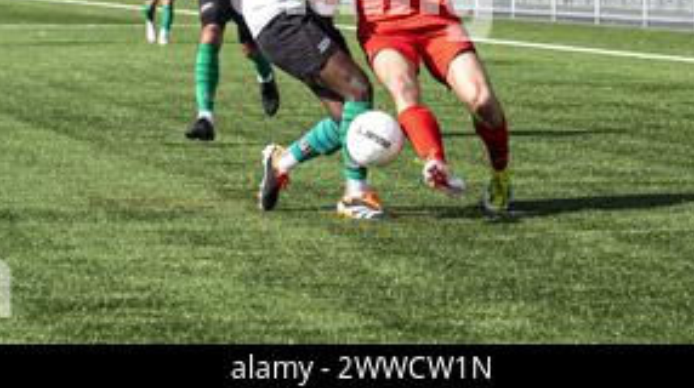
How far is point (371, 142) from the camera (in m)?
11.102
